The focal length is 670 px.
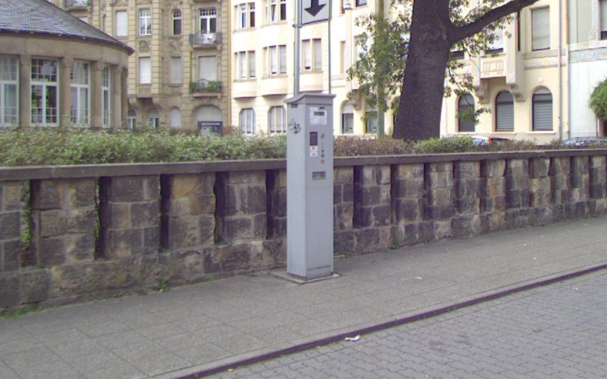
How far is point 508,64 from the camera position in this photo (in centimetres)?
3120

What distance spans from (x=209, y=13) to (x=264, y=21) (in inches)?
282

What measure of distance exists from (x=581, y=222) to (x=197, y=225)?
6.44m

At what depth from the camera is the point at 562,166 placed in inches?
411

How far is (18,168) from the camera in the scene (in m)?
5.36

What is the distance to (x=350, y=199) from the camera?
7.59 metres

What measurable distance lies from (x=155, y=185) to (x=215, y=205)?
2.09 ft

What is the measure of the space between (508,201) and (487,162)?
705 millimetres

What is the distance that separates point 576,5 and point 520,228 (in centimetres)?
2320

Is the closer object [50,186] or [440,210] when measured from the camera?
[50,186]

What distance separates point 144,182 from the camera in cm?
605

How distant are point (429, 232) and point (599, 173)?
4.35 metres

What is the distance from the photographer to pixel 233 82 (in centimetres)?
5101

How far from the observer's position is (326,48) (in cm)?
4254

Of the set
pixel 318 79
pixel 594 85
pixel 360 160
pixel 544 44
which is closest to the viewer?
pixel 360 160

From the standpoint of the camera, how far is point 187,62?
172ft

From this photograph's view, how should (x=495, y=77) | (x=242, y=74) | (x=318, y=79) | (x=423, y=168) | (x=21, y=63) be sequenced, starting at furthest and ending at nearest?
(x=242, y=74) > (x=318, y=79) > (x=495, y=77) > (x=21, y=63) > (x=423, y=168)

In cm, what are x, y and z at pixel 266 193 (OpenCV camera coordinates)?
(-37, 3, 687)

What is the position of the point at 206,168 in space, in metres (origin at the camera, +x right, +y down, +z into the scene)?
(-0.92, -0.20, 6.40)

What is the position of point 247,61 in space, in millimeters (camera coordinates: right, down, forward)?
(-4130, -9054, 48856)

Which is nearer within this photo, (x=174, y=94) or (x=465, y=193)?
(x=465, y=193)

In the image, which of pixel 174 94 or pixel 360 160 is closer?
pixel 360 160

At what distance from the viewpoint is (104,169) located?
19.0 ft
